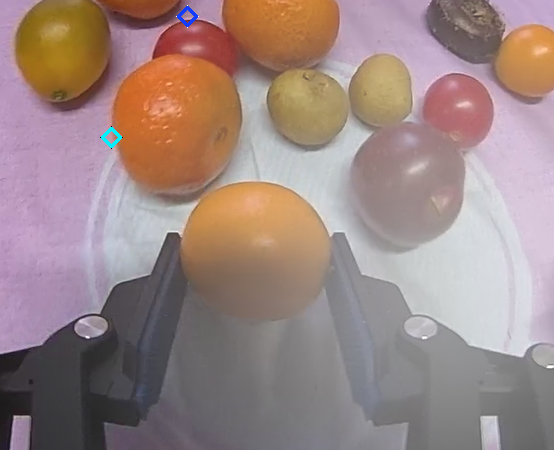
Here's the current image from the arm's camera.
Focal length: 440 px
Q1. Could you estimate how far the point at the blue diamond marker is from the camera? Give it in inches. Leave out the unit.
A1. 6.7

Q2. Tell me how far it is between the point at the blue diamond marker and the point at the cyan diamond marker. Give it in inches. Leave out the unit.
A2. 2.7

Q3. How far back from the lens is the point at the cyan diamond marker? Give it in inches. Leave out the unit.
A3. 5.7

